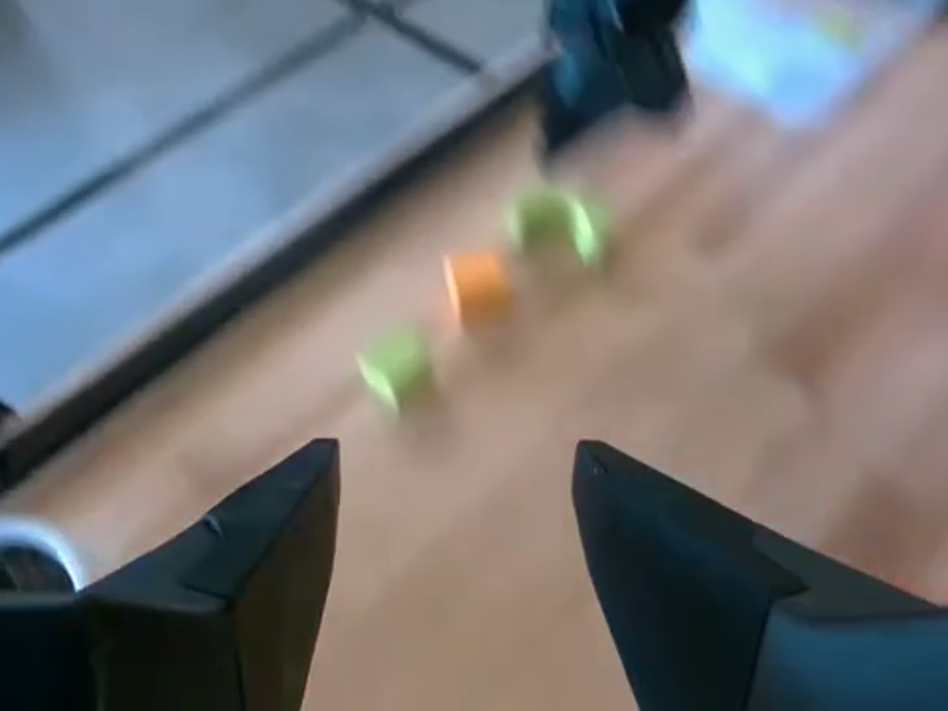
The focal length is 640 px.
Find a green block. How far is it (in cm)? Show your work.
Position in the image: (394, 364)
Opposite edges: (375, 342), (420, 386)
Size in pixels = √((420 - 375)² + (386 - 342)²) = 63 px
Physical size ≈ 3.5 cm
Depth = focal length · physical size / size in pixels = 640 · 3.5 / 63 = 35.6 cm
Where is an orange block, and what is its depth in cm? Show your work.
Position in the image: (476, 277)
Opposite edges: (472, 253), (485, 318)
Size in pixels = √((485 - 472)² + (318 - 253)²) = 66 px
Physical size ≈ 4.0 cm
Depth = focal length · physical size / size in pixels = 640 · 4.0 / 66 = 38.8 cm
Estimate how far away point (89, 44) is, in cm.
211.6
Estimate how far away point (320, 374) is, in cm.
38.5
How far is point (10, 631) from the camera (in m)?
0.035
